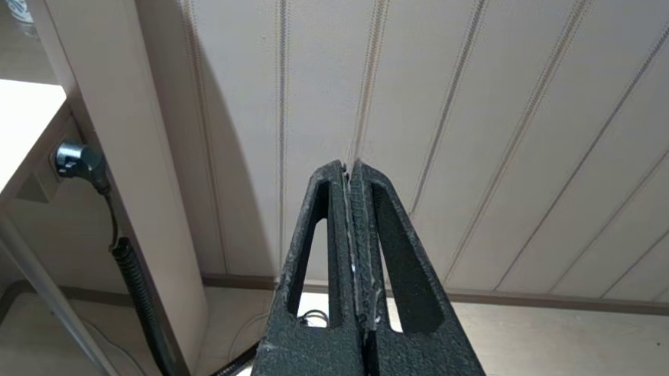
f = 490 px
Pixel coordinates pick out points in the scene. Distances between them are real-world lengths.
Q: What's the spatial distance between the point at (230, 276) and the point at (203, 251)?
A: ~4.1 in
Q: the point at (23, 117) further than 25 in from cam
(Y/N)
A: N
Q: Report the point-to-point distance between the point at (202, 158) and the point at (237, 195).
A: ~4.4 in
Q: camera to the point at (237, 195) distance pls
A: ~38.2 in
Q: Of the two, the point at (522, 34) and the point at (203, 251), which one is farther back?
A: the point at (203, 251)
